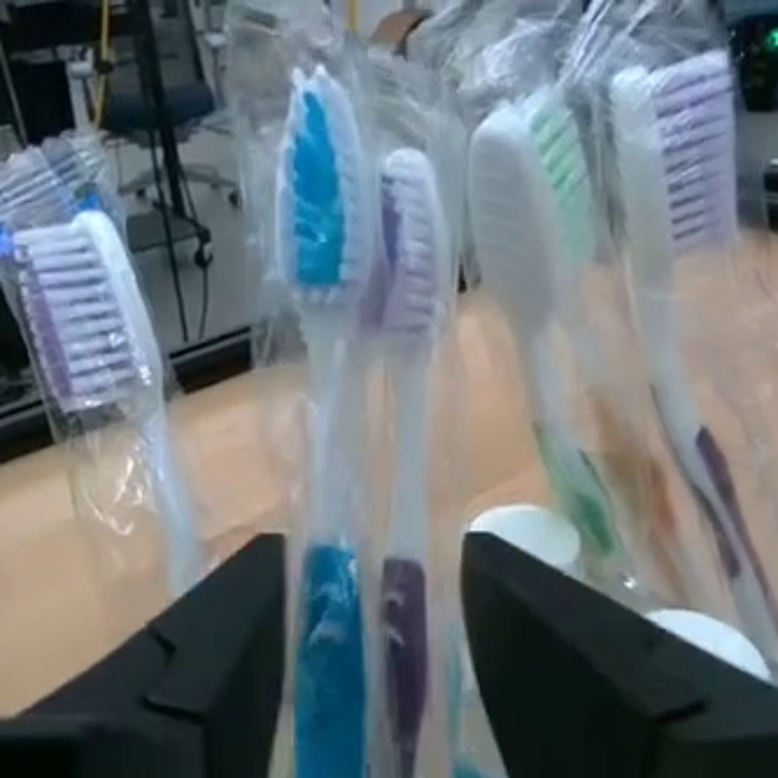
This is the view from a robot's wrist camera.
Shifting the gripper to the camera's left: is that moving closer to the toothbrush at (674,101)?
Answer:
no
If the gripper drifted off the purple-bristled brush at (411,292) and ended up over the toothbrush at (674,101), which way did it drift, left or right?
Answer:
right
Cropping slivers off the image's upper edge, which object is lost sooner, the toothbrush at (674,101) or the purple-bristled brush at (411,292)?
Answer:
the toothbrush
If the picture loses rows of pixels from its top, does the toothbrush at (674,101) outlast the purple-bristled brush at (411,292)?
Answer:
no
